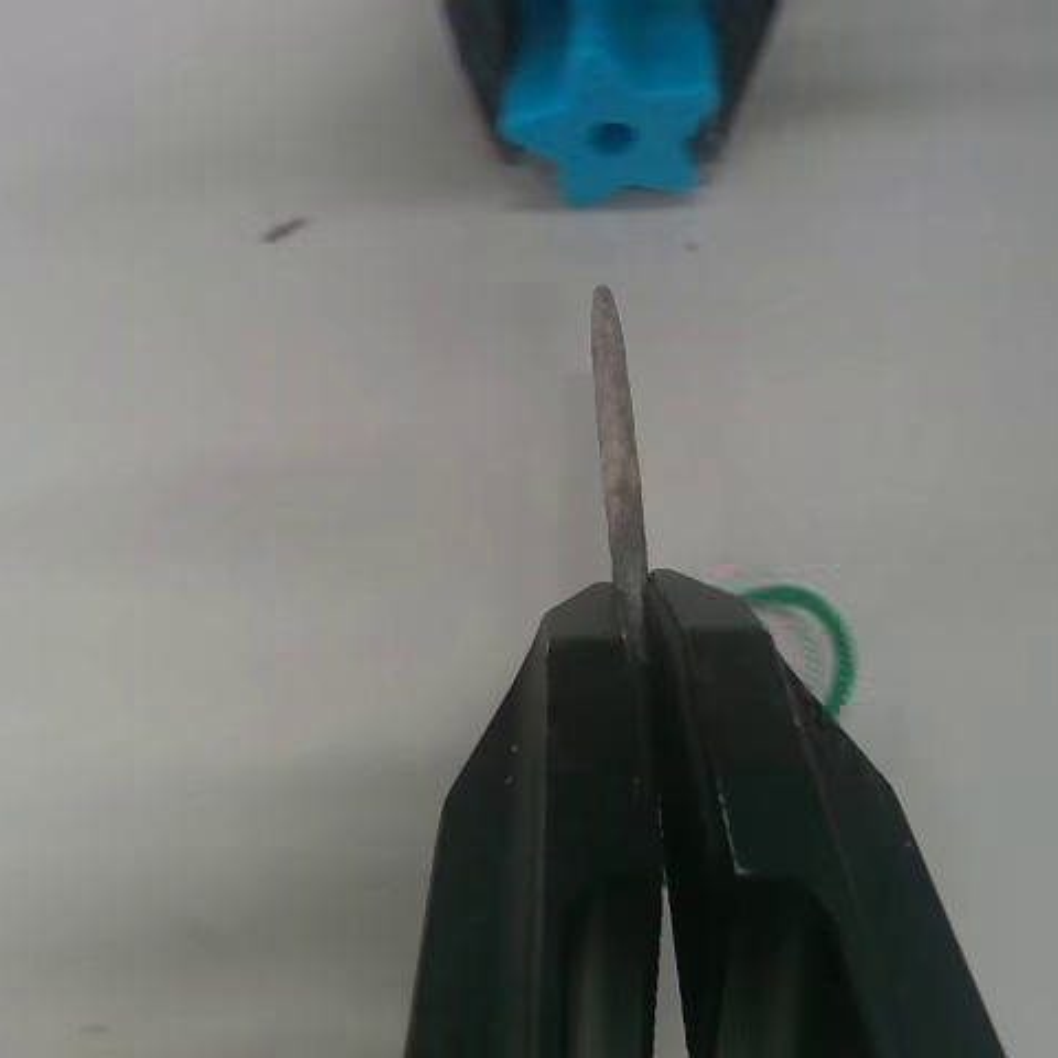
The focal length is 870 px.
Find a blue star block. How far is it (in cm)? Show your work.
Location: (613, 82)
Opposite edges: (501, 102), (719, 102)
Span in the image = 719 − 501 = 218 px
Physical span ≈ 3.4 cm
Depth = focal length × physical span ÷ span in the image = 870 × 3.4 ÷ 218 = 13.6 cm
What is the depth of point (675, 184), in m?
0.145
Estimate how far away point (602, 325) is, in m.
0.131
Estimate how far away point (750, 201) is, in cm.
14.8
